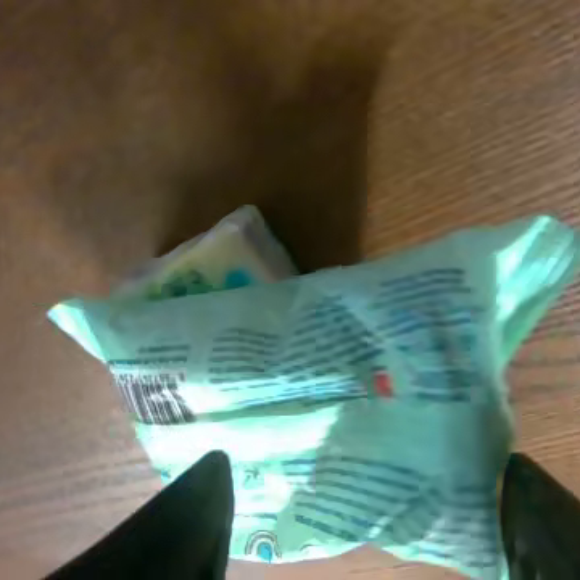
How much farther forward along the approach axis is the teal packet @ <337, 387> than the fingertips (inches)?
0.5 inches
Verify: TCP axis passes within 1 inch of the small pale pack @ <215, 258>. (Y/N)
N
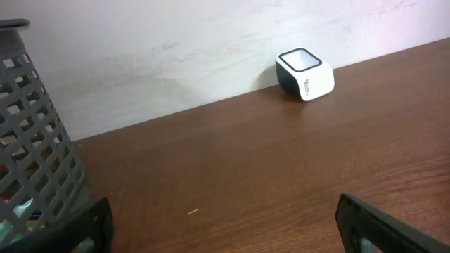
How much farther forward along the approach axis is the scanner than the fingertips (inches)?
16.2 inches
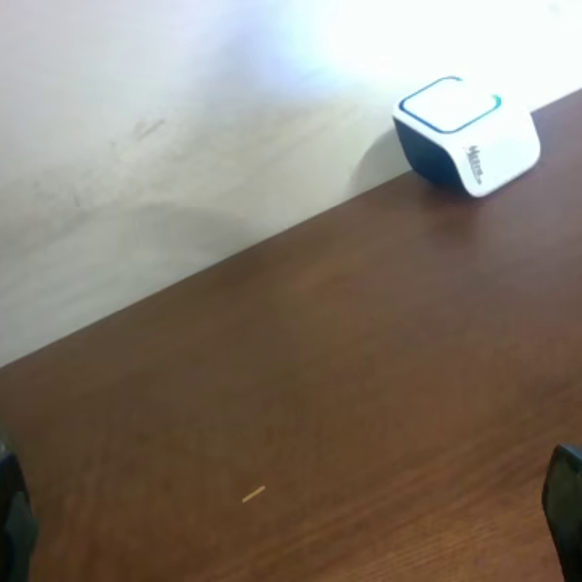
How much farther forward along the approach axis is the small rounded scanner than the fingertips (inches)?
16.5 inches
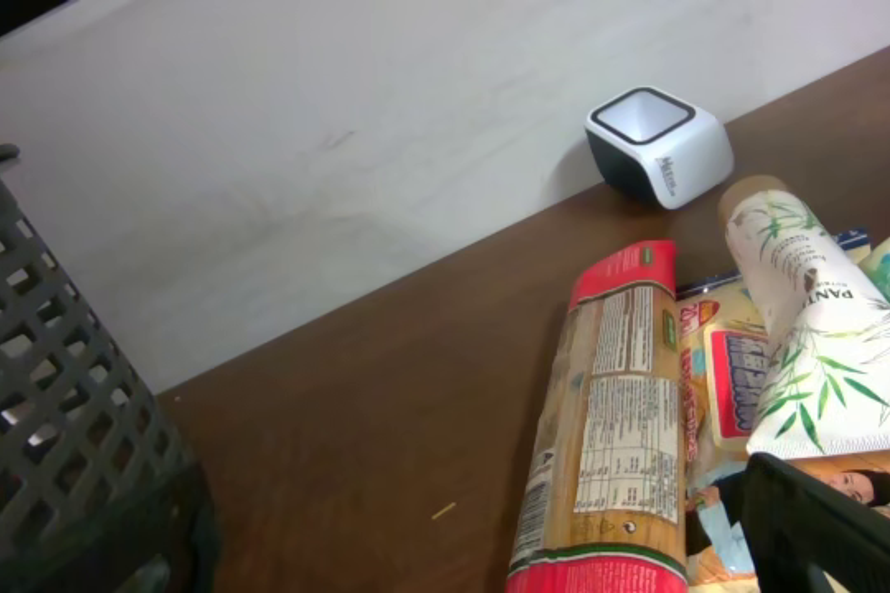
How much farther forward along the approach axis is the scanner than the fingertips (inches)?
16.3 inches
